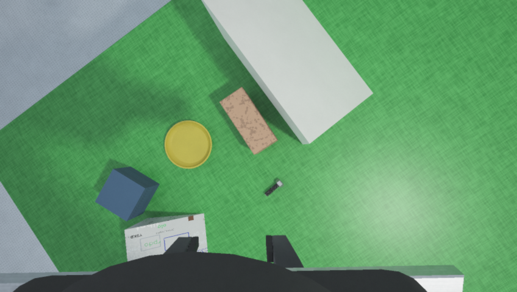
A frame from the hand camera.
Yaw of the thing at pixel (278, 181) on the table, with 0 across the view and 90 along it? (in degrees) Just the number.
41
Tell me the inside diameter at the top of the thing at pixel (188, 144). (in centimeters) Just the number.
5
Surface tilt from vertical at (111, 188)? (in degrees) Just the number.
90
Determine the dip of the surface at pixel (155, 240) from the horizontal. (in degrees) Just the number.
40
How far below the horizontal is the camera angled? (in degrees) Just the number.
85
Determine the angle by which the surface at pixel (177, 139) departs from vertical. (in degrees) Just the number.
90
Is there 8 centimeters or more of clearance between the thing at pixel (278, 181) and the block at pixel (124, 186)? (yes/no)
Yes.
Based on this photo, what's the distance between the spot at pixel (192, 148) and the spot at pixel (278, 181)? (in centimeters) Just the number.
11
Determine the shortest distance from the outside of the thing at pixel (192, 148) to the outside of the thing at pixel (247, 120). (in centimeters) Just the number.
3
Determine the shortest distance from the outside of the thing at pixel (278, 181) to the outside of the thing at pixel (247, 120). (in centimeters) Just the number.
4
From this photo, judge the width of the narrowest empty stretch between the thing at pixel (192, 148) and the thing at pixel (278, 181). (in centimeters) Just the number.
8
